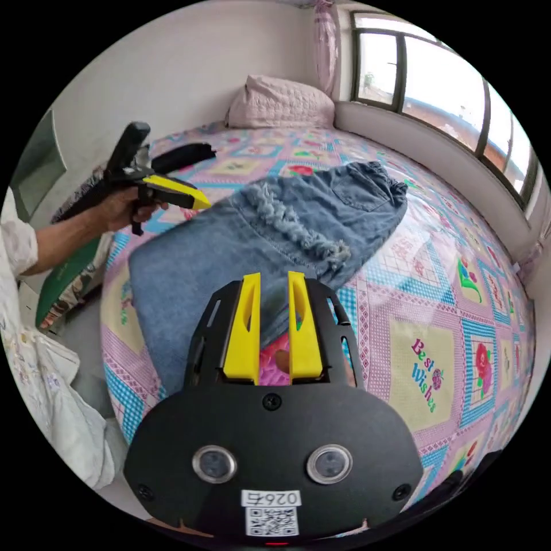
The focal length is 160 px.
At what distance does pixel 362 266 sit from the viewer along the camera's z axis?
0.291 m

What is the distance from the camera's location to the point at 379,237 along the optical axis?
0.290 metres

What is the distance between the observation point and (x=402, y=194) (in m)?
0.381

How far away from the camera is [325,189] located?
1.331 feet

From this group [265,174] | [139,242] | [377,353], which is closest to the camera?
[377,353]

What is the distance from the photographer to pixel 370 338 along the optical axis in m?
0.218

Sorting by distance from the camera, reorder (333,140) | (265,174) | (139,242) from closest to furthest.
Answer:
(139,242)
(265,174)
(333,140)

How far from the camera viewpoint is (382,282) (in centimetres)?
27.3

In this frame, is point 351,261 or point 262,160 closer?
point 351,261

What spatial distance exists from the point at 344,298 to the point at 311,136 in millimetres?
1268

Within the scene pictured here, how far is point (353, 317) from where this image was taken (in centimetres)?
23.6

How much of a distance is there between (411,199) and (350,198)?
369 millimetres

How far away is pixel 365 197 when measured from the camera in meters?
0.389

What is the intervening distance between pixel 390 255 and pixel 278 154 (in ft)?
2.221

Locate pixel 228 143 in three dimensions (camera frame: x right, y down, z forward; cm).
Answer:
(-31.8, -91.1, 82.2)

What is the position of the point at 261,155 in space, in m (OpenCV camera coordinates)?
(-0.068, -0.577, 0.621)

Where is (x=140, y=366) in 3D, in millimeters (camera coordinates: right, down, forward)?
(-223, 140, 188)

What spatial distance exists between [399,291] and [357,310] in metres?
0.113

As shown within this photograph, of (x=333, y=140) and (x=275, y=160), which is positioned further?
(x=333, y=140)

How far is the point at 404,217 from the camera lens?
39.7 centimetres

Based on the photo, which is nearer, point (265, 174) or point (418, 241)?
point (418, 241)

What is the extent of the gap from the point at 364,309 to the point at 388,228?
20.7cm

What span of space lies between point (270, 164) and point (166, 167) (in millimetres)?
496
